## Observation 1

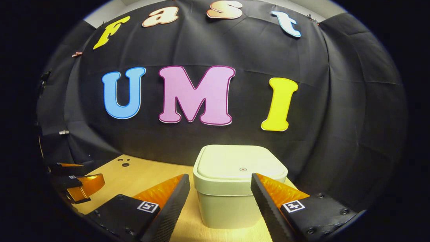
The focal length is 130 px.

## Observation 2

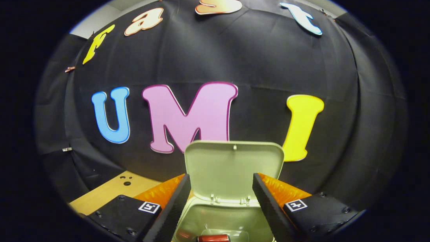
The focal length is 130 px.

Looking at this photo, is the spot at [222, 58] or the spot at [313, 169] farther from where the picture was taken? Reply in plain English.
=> The spot at [313, 169], it's more distant.
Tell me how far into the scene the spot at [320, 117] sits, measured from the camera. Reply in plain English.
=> It's roughly 0.354 m from the lens.
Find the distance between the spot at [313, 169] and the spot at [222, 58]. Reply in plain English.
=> I'd say 0.667 m.
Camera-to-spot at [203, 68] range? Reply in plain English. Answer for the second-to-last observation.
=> Around 0.519 m.
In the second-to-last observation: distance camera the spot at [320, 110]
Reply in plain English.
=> It's roughly 0.556 m from the lens.
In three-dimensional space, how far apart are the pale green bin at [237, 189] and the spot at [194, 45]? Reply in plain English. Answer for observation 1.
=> Around 0.630 m, point to point.
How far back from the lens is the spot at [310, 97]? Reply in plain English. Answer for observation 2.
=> I'd say 0.340 m.
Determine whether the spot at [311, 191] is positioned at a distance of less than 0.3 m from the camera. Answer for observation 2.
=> No
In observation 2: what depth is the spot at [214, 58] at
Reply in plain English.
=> Roughly 0.363 m from the viewpoint.
